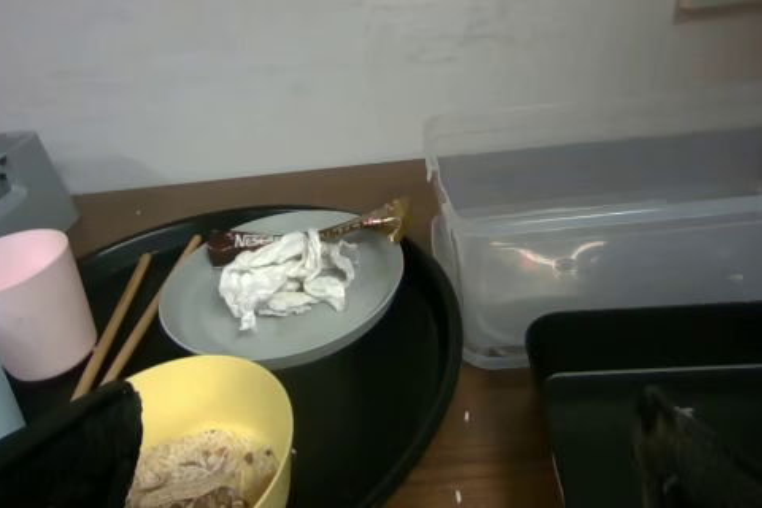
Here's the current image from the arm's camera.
Projected onto the approach axis, the distance from the fingertips to the bowl at (223, 404) comes to 14.5 cm.
Looking down the gripper's axis, the fingertips are behind the shallow black tray at (705, 365) by 17.0 cm.
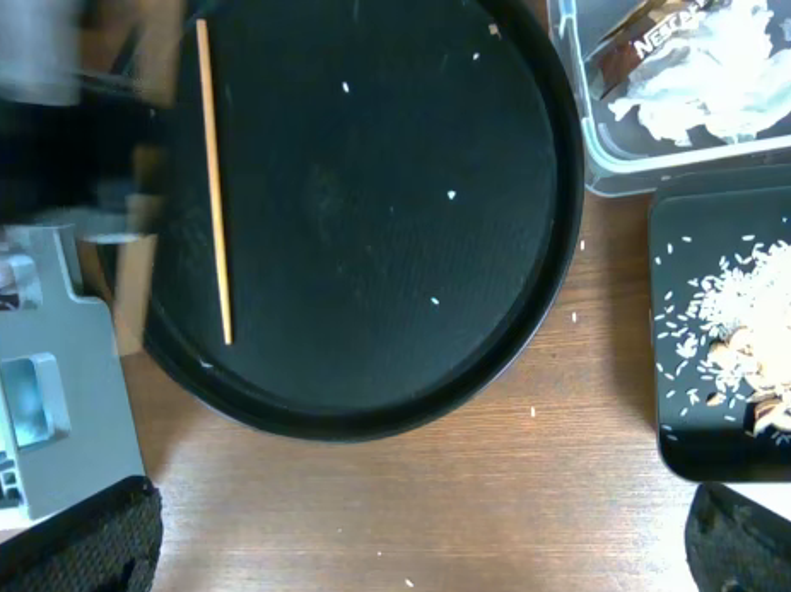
Projected onto the approach axis, the distance from the fingertips to the wrapper at (641, 41) comes to 28.6 cm.
Looking down the gripper's axis, the fingertips are behind the black tray at (682, 425) by 23.3 cm.
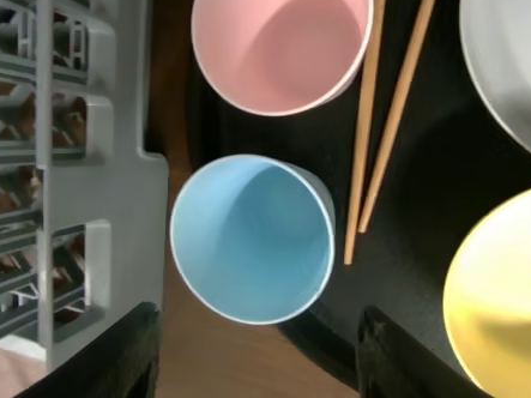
Projected onto the approach axis, the distance from the fingertips to the chopsticks at (398, 106) comes to 14.8 cm.
